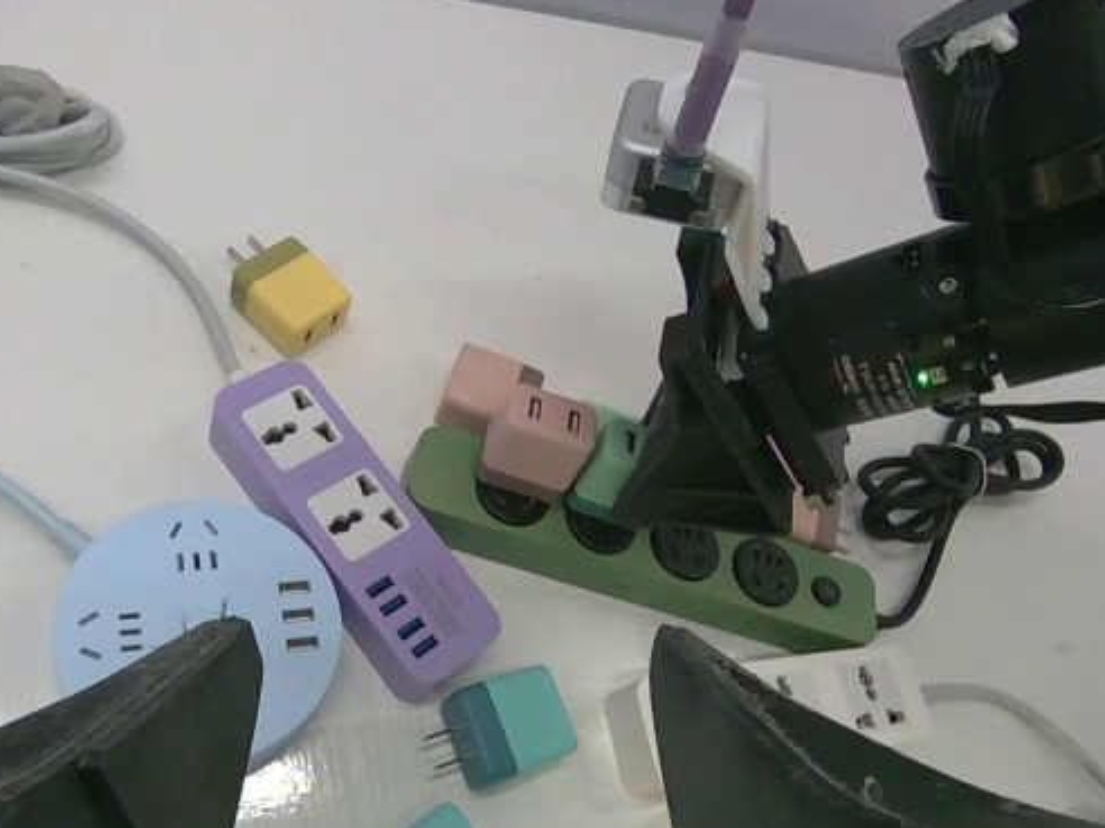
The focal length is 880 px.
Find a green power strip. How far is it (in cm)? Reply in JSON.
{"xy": [820, 593], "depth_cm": 43.9}
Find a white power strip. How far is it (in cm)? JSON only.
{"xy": [865, 690], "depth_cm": 42.2}
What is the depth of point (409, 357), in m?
0.457
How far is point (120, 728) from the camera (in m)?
0.095
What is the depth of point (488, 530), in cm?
40.0
